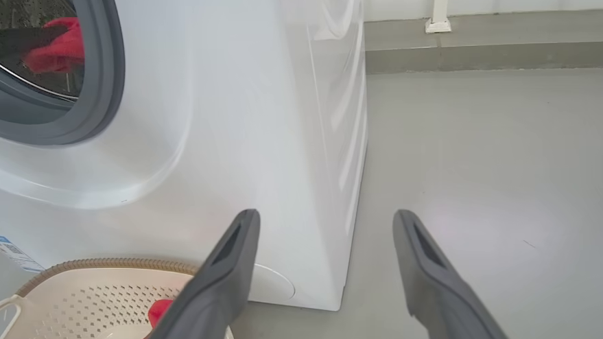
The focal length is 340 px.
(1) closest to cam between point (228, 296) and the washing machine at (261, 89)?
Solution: Point (228, 296).
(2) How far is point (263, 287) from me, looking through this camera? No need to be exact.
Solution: Approximately 18 in.
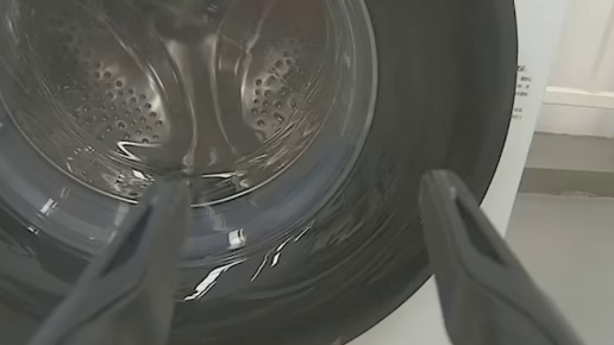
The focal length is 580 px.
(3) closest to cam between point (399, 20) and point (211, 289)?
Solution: Point (399, 20).
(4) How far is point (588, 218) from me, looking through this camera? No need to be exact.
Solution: Approximately 53 in.
